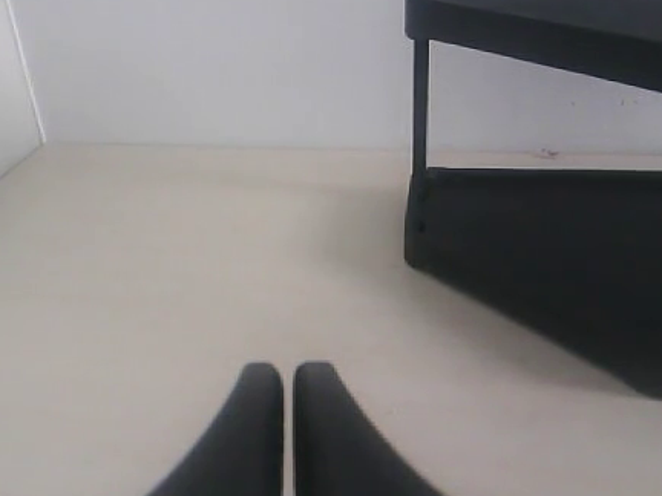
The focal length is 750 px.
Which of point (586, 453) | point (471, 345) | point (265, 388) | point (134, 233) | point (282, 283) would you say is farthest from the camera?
point (134, 233)

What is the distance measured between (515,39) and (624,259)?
0.189 meters

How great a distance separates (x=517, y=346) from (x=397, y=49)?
32.8 centimetres

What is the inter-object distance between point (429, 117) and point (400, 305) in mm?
260

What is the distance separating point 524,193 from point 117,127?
1.367 ft

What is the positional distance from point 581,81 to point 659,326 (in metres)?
0.288

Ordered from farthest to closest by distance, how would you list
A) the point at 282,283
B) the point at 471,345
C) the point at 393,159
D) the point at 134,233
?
the point at 393,159
the point at 134,233
the point at 282,283
the point at 471,345

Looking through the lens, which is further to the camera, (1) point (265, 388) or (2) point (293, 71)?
(2) point (293, 71)

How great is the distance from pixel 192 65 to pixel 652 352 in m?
0.485

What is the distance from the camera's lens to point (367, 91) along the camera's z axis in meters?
0.697

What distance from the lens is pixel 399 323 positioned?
0.477 m

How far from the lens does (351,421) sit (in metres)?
0.097

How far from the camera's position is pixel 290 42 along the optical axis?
68.8 cm

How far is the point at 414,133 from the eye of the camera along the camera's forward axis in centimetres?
53.5

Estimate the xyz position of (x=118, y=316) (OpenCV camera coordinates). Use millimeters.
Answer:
(-142, 46, 499)

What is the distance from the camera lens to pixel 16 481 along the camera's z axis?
0.375 metres

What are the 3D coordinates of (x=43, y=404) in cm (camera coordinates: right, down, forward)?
(-16.4, 9.0, 42.4)

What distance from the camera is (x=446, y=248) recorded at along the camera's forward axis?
0.522 meters

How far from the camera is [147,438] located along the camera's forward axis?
0.396 meters

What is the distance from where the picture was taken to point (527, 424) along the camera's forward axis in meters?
0.395

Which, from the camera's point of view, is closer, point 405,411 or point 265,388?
point 265,388

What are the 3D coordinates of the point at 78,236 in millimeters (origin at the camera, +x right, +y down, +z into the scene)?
(-205, -9, 605)

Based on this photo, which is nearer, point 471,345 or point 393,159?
point 471,345
